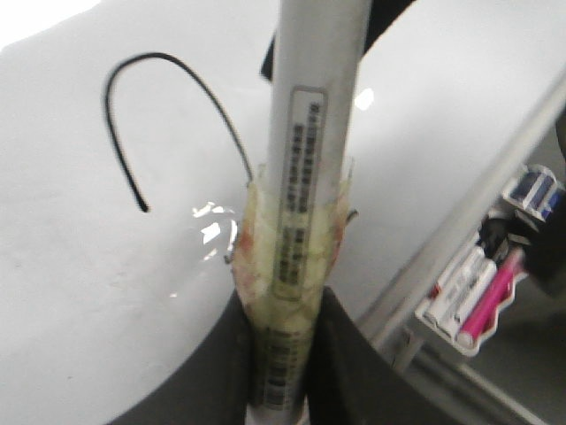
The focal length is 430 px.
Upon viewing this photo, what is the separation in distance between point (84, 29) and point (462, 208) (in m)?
0.244

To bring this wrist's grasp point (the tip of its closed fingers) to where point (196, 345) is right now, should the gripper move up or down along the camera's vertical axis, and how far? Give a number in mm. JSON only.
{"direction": "down", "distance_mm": 33}

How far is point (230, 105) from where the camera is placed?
222mm

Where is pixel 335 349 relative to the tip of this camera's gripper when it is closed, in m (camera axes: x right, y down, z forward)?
(0.010, -0.004, -0.033)

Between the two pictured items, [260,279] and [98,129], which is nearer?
[260,279]

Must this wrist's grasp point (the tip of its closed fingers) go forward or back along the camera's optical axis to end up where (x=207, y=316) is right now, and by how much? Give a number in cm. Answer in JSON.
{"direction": "forward", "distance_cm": 8.1}

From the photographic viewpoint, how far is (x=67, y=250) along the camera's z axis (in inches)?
6.86

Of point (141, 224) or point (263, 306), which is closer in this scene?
point (263, 306)

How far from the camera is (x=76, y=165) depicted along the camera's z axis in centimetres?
18.1

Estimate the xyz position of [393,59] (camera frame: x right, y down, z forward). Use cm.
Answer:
(7.4, -9.1, 29.5)

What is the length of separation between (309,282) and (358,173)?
0.598ft

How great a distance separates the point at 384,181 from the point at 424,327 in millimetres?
205

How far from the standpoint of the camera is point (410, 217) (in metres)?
0.271

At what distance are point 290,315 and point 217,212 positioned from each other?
12.9 cm

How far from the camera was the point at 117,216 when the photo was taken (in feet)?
0.609

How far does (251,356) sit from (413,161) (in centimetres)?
22.1

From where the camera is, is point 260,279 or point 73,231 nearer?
point 260,279

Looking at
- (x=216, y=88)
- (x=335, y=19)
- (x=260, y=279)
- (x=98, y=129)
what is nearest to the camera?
(x=335, y=19)

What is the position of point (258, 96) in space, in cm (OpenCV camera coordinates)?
(-1.3, -5.2, 23.1)

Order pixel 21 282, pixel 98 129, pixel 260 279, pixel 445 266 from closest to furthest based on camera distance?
pixel 260 279, pixel 21 282, pixel 98 129, pixel 445 266

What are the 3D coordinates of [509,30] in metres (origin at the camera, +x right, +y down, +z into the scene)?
(0.191, -0.139, 0.372)

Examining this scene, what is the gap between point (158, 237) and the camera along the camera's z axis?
0.631 ft

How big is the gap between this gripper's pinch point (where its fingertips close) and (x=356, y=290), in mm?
131

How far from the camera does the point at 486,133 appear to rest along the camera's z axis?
1.073 feet

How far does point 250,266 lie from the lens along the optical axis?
3.37 inches

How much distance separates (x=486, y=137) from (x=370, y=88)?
0.360ft

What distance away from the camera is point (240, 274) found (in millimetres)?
90
